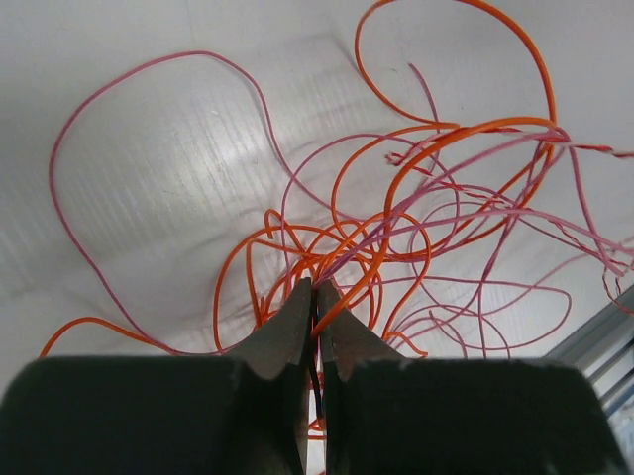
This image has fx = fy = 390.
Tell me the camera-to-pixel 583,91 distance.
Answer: 0.250 m
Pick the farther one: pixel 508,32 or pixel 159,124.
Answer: pixel 508,32
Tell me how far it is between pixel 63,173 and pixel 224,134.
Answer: 0.064 m
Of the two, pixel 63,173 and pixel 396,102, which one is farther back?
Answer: pixel 396,102
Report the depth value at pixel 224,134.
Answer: 0.169 m
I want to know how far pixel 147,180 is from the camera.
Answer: 0.161 m
